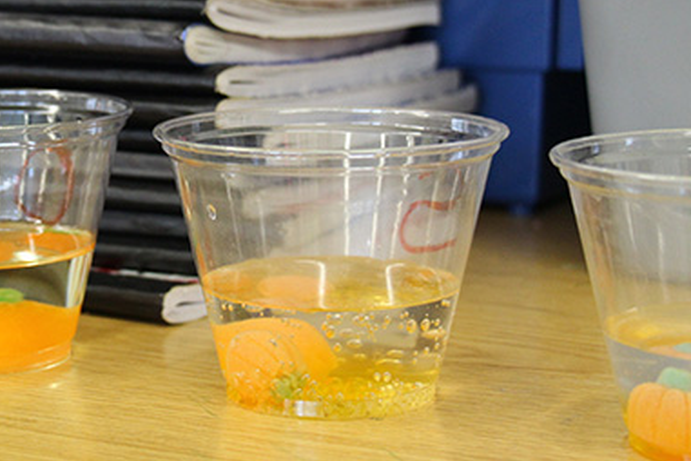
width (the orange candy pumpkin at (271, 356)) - 2.9 centimeters.
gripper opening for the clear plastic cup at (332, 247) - 7.9 centimeters.
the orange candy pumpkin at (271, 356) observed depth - 56.0 centimeters.
